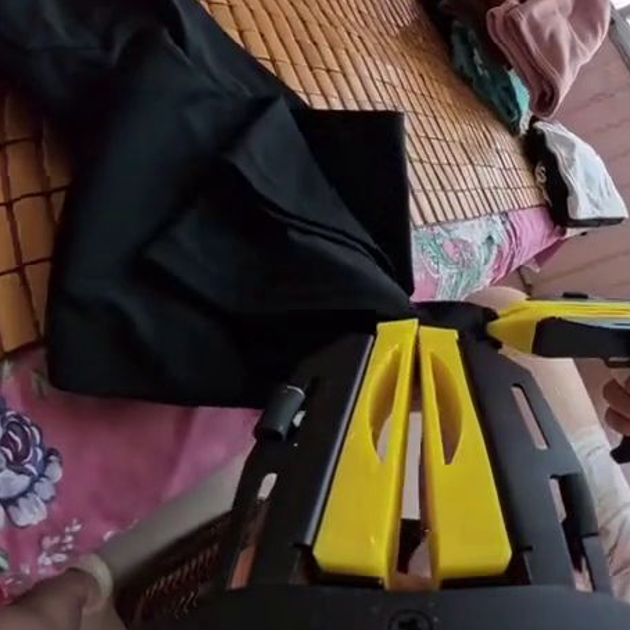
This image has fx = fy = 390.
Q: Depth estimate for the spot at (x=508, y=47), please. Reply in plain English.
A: The spot at (x=508, y=47) sits about 57.7 cm away.
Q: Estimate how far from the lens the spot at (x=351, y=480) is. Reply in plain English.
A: 7.4 cm from the camera.
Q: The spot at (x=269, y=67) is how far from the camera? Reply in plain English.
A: I'd say 35.7 cm.
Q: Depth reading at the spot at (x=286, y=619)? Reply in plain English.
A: That's 4.8 cm.
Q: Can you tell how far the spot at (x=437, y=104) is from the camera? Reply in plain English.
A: It's about 55.9 cm away.
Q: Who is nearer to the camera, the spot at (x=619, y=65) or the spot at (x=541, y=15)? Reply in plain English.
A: It's the spot at (x=541, y=15).
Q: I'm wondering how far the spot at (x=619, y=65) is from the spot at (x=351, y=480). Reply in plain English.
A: roughly 208.4 cm
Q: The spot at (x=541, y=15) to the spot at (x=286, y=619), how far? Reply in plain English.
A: Estimated: 88.7 cm.
